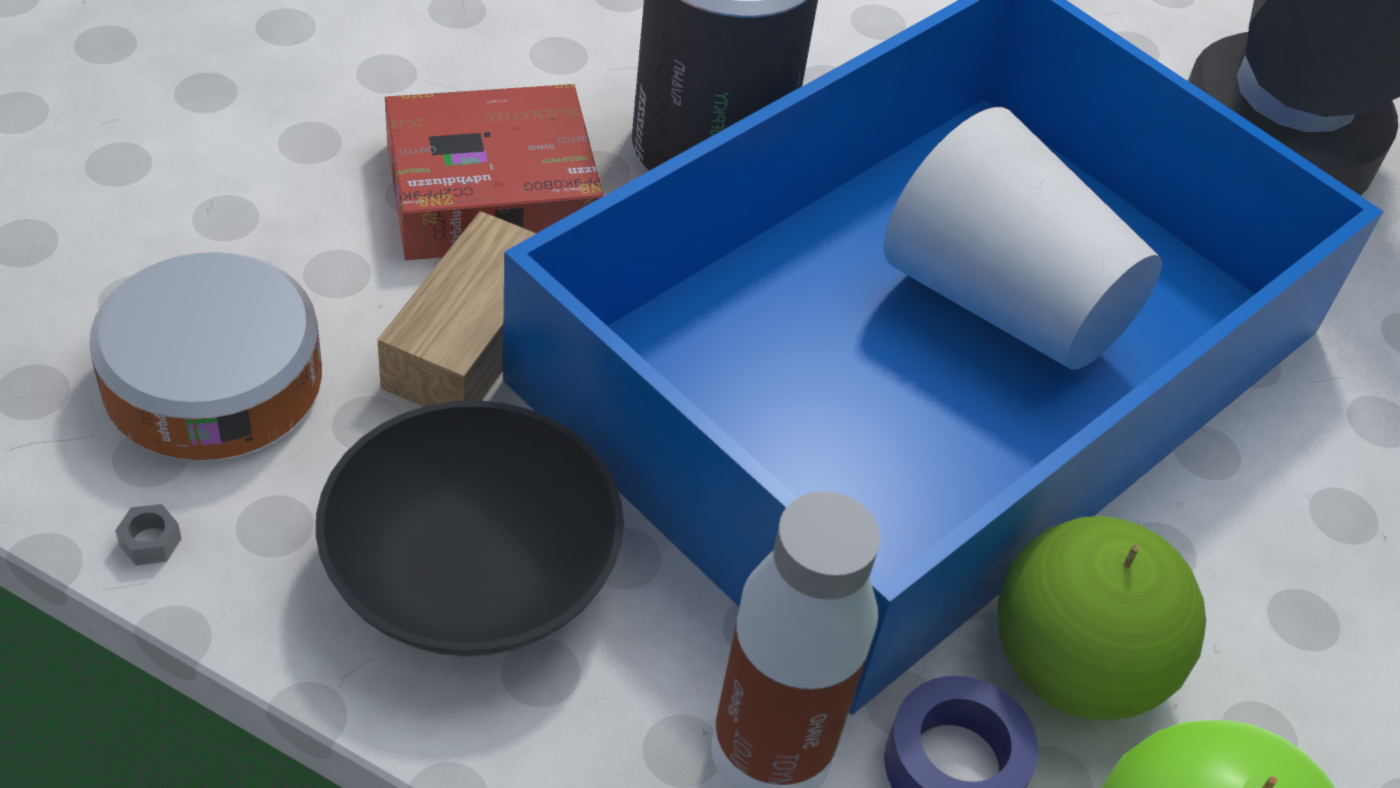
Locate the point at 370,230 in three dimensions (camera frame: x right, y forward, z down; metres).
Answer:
(-0.143, 0.753, -0.071)

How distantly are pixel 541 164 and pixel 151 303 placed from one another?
17.6cm

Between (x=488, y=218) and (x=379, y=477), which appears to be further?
(x=488, y=218)

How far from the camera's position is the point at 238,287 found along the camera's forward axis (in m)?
0.68

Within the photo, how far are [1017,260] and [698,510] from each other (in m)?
0.17

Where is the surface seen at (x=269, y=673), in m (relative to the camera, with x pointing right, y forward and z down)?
(-0.152, 0.610, 0.098)

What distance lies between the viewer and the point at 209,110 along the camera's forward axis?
31.16 inches

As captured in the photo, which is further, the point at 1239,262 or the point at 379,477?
the point at 1239,262

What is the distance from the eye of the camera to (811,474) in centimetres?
68.7

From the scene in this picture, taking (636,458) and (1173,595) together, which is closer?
(1173,595)

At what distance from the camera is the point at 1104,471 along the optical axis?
0.66 m

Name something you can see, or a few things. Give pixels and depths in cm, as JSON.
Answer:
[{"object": "box", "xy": [486, 161], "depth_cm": 74.5}, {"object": "block", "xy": [453, 321], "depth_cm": 68.4}]

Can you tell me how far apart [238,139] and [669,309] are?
0.21 m

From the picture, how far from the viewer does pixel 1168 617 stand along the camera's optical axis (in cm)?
58.8

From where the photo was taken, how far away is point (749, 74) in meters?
0.73

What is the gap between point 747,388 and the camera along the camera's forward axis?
0.71 metres

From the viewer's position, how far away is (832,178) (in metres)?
0.79

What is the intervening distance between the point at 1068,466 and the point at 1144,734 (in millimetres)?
103
